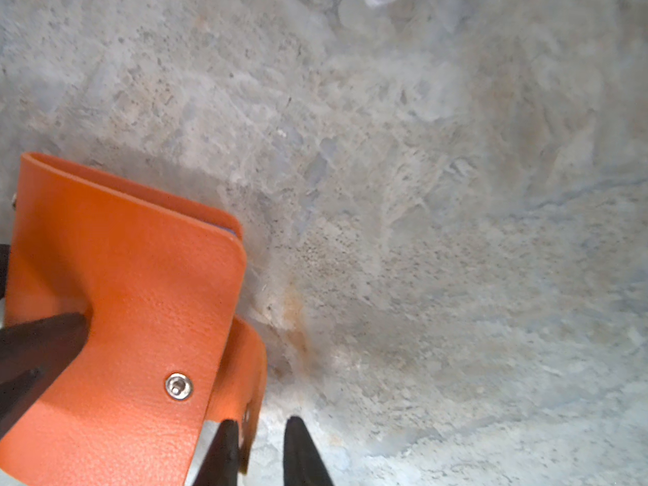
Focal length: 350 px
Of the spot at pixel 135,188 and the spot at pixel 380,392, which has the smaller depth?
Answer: the spot at pixel 135,188
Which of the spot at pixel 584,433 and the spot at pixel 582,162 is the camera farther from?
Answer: the spot at pixel 584,433
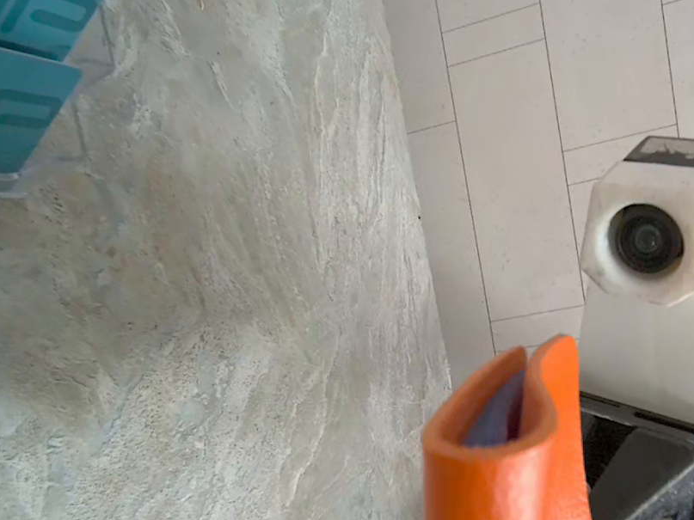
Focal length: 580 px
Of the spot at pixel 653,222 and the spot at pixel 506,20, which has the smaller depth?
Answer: the spot at pixel 653,222
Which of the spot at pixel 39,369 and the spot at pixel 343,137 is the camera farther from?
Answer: the spot at pixel 343,137
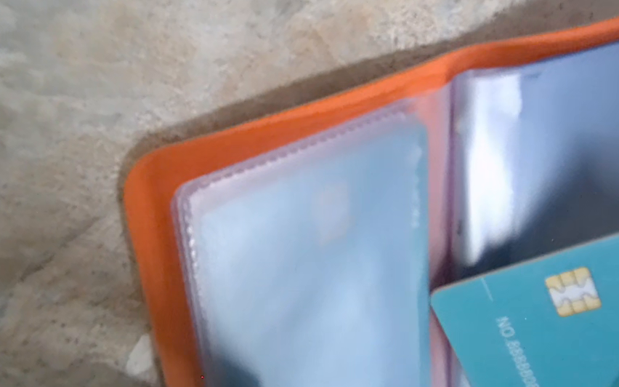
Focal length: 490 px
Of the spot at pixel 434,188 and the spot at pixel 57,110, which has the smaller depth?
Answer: the spot at pixel 57,110
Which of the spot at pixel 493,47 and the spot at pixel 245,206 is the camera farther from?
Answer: the spot at pixel 493,47
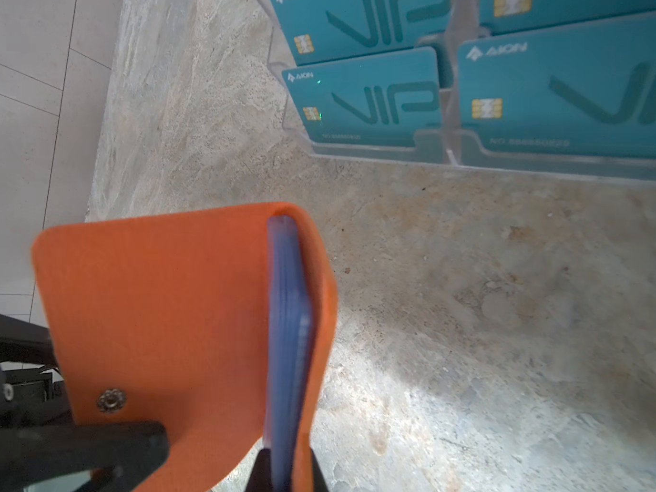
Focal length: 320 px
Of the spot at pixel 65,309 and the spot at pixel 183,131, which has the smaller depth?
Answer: the spot at pixel 65,309
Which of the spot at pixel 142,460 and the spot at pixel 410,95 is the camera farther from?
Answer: the spot at pixel 410,95
